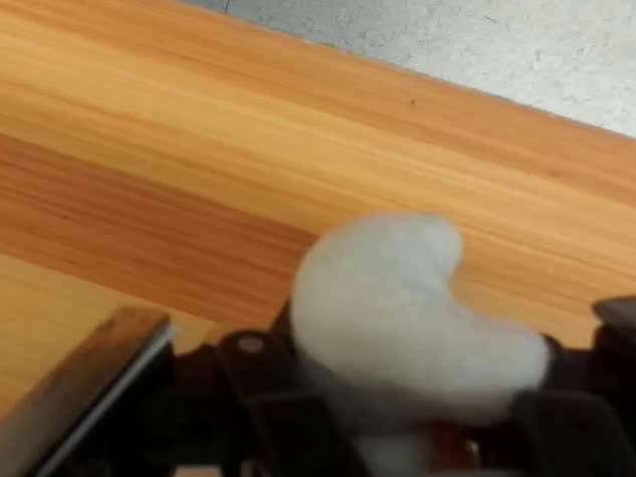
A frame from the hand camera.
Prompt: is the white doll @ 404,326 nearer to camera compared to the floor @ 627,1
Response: yes

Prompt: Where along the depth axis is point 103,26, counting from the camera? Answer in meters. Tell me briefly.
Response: Roughly 0.201 m from the viewpoint.

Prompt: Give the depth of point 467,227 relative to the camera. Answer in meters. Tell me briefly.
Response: 0.220 m or so.

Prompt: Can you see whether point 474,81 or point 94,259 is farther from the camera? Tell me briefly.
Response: That's point 474,81.

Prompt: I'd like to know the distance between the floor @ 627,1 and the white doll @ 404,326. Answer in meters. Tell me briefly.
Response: About 0.759 m, straight-line.

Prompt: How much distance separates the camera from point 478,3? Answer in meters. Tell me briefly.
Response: Around 0.771 m.

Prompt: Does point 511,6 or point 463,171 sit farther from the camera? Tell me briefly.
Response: That would be point 511,6.

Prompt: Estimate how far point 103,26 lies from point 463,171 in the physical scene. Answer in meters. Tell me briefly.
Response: approx 0.110 m

